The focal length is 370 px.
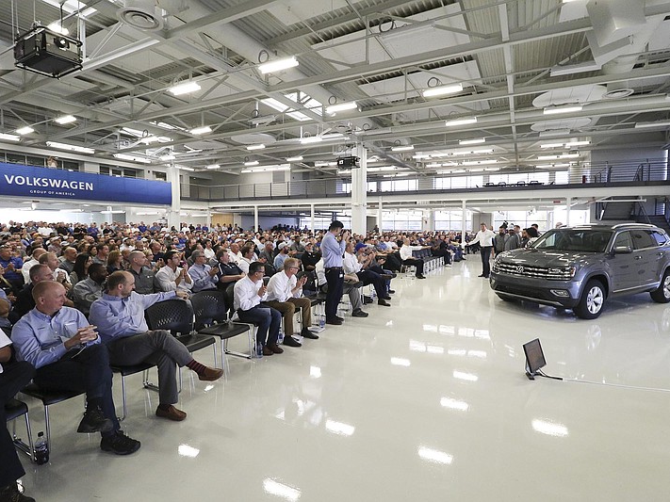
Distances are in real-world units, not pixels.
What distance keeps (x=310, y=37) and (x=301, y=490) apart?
8.97 m

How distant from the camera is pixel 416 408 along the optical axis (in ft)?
10.7

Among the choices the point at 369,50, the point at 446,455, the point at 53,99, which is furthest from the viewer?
the point at 53,99

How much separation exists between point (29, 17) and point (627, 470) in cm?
1179

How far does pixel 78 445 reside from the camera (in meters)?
2.79

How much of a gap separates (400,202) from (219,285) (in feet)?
56.7

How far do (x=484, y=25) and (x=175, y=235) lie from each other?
11.7 metres

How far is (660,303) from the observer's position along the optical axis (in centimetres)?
739

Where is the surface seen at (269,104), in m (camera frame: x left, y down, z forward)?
(1.99, -4.45, 11.31)

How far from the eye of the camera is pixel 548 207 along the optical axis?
2604 cm

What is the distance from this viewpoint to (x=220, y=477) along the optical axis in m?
2.39

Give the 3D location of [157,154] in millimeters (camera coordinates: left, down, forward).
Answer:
(9088, -4944, 19353)

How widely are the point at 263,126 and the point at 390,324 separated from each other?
33.2 feet

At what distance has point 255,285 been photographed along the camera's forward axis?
4.83 metres

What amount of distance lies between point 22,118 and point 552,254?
1830cm

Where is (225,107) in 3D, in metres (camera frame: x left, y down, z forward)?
(4.17, -5.49, 14.34)

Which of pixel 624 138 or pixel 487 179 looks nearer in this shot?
pixel 624 138

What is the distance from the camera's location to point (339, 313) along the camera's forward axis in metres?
6.86

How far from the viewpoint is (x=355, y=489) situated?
2.27 meters

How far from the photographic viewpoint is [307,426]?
3.01m

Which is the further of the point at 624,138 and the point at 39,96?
the point at 624,138

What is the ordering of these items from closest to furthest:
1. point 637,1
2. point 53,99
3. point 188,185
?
1. point 637,1
2. point 53,99
3. point 188,185

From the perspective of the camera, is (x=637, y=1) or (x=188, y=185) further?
(x=188, y=185)
